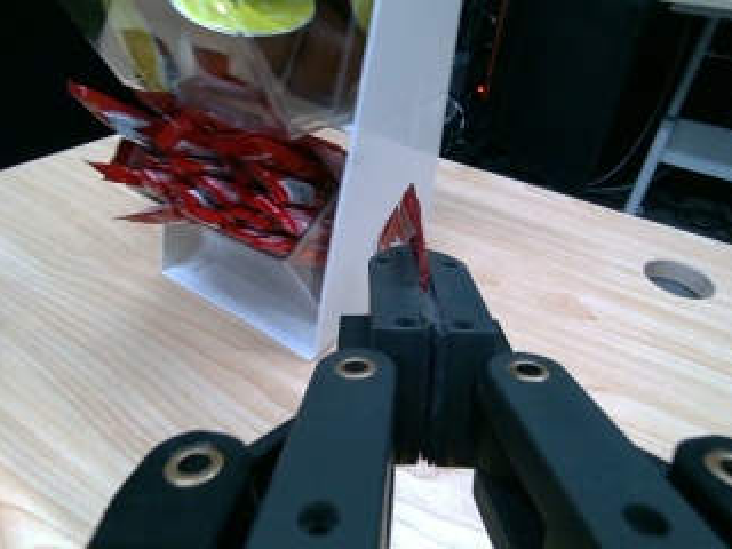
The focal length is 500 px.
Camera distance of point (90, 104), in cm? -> ~24.6 cm
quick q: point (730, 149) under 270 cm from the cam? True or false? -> true
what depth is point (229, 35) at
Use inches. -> ~7.1 in
